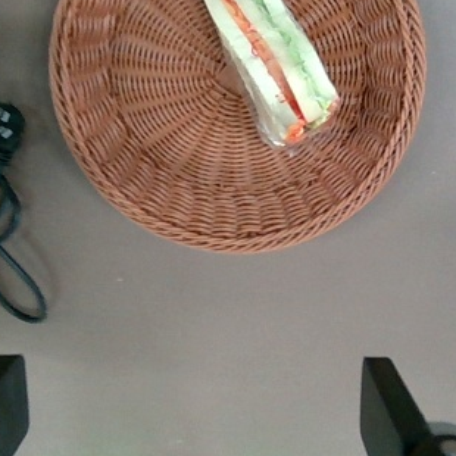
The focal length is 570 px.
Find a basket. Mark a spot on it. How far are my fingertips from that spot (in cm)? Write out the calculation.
Where the fingertips would meet: pixel (198, 365), depth ≈ 16.3 cm
Basket: pixel (134, 116), depth ≈ 50.2 cm
Ahead = object depth − fingertip depth = 50.2 − 16.3 = 33.9 cm
Right of the fingertips ≈ -8.1 cm
Down from the fingertips ≈ -11.0 cm
Straight-line distance = √(ahead² + right² + down²) = √(33.9² + (-8.1)² + (-11.0)²) = 36.5 cm
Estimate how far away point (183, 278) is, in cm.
57.2
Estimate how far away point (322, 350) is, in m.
0.598
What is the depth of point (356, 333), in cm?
58.9
